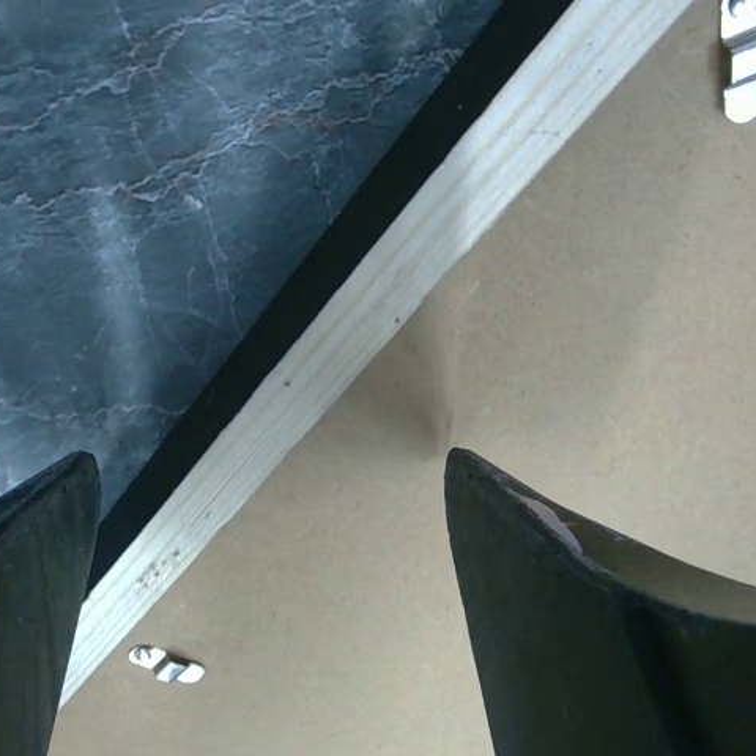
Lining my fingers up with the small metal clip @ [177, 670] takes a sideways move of 3 cm left.
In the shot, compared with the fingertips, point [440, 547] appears lower.
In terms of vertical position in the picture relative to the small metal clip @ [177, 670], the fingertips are further up.
